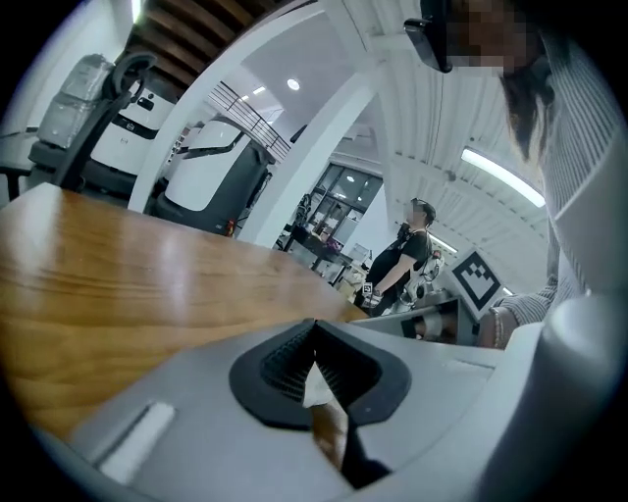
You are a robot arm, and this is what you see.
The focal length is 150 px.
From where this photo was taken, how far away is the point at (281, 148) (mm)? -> 5648 millimetres
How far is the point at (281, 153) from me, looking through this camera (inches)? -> 223.8 inches
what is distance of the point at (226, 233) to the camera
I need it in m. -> 1.263 metres
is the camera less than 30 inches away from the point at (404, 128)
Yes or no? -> No
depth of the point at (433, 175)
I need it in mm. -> 1978 millimetres
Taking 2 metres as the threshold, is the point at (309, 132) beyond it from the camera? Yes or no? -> No
